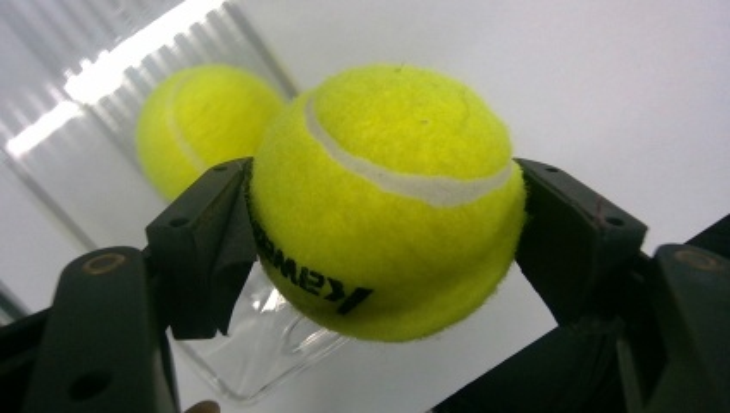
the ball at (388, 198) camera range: 6.9 centimeters
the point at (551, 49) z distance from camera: 21.2 centimeters
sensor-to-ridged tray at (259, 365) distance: 23.3 centimeters
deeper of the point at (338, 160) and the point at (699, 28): the point at (699, 28)
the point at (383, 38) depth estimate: 20.1 centimeters
